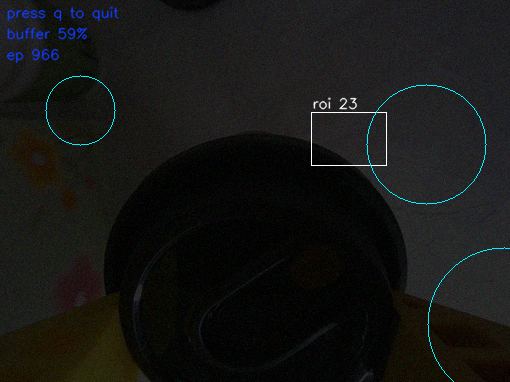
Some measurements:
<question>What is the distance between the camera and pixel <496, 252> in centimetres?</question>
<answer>Roughly 29.8 cm</answer>
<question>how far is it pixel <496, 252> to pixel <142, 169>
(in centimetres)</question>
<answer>Roughly 34.9 cm</answer>
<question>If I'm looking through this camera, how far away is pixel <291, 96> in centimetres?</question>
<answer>Roughly 27.7 cm</answer>
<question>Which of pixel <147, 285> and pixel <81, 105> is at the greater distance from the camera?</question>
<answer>Pixel <81, 105></answer>
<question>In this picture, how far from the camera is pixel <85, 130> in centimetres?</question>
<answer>Roughly 26.6 cm</answer>
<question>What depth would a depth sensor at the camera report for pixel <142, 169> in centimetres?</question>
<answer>Roughly 29.9 cm</answer>
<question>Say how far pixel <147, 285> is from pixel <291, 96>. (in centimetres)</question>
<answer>Roughly 23.4 cm</answer>
